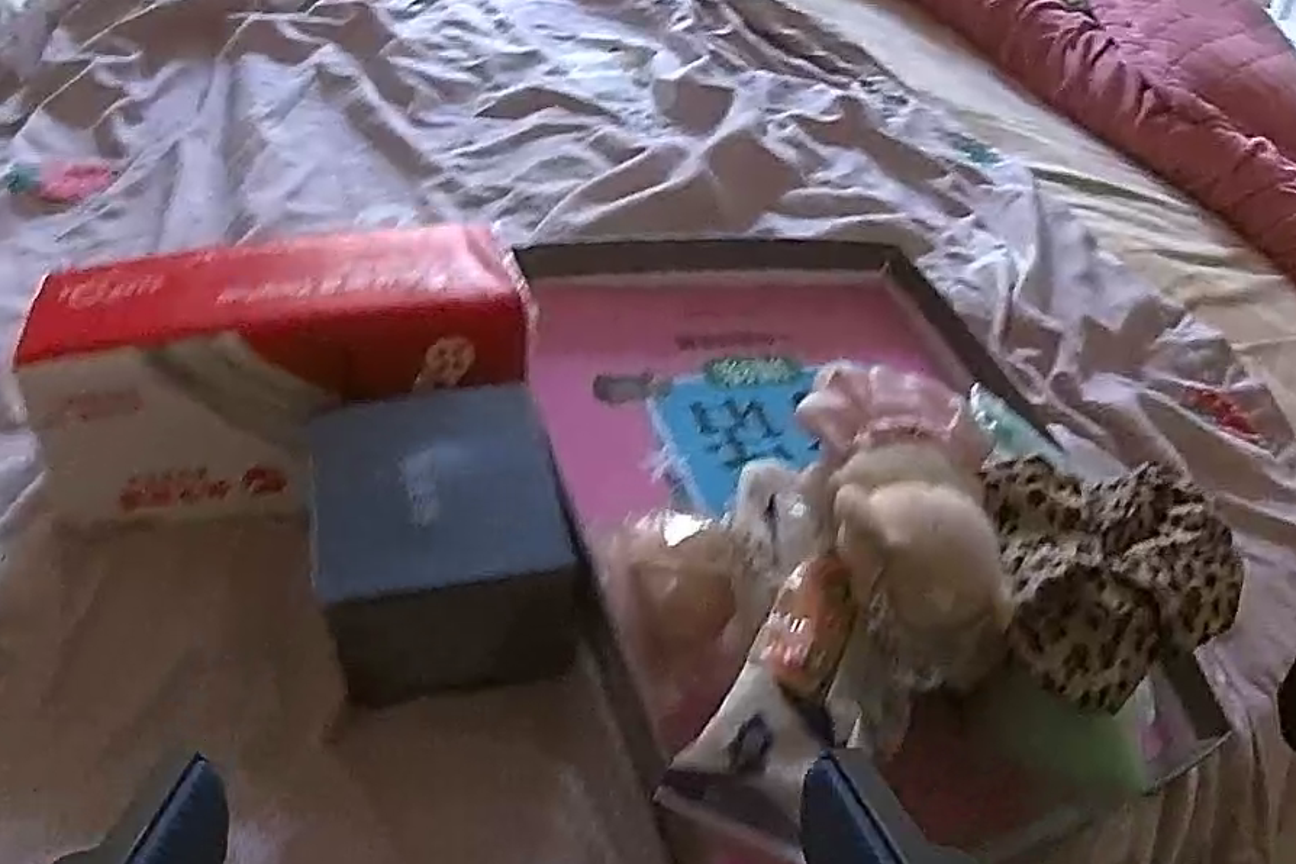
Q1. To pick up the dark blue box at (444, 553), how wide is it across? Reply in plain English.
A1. roughly 2.9 inches

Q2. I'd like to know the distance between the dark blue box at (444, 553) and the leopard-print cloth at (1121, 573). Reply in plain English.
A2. It comes to 8.0 inches.

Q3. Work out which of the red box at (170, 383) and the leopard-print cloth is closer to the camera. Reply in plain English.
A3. the leopard-print cloth

